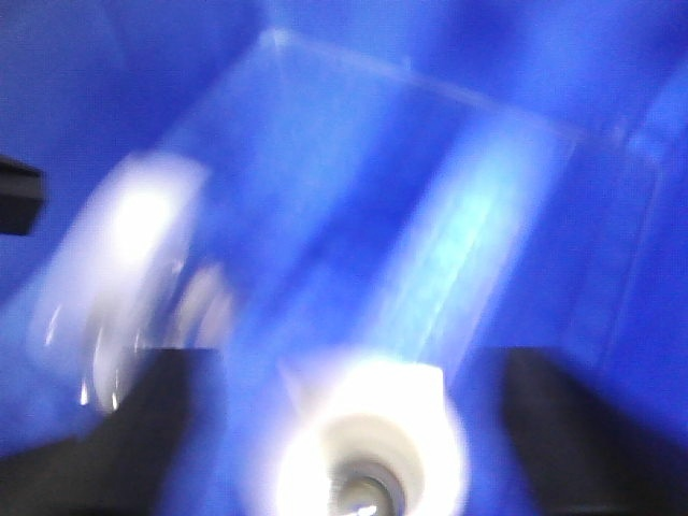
Q: Which sits closer to the camera, pixel column 577, row 425 or the blue box near column 355, row 151, in this frame?
A: Pixel column 577, row 425
Q: depth check: pixel column 675, row 456 beyond pixel column 263, row 25? Yes or no?
A: No
Q: Estimate depth: pixel column 274, row 285.
A: 12.8 in
Q: Report the point-to-point distance between pixel column 577, row 425 and the blue box near column 355, row 151.
A: 11.9 in
